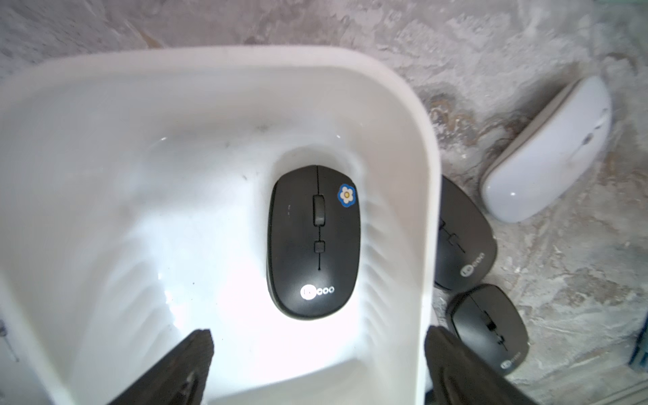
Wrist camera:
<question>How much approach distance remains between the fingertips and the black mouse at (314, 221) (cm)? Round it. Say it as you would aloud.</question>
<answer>five centimetres</answer>
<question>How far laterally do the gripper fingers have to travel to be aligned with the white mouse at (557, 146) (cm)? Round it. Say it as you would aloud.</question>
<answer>right sixteen centimetres</answer>
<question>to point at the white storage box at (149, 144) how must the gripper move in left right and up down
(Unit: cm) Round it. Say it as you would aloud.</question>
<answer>left nine centimetres, up six centimetres</answer>
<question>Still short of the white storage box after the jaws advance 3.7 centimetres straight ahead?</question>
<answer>yes</answer>
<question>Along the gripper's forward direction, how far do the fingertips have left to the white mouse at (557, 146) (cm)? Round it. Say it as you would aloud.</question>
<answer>nine centimetres</answer>
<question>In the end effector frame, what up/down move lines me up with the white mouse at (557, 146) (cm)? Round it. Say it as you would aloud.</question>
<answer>up five centimetres</answer>
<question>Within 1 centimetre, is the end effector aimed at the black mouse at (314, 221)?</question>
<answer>no</answer>
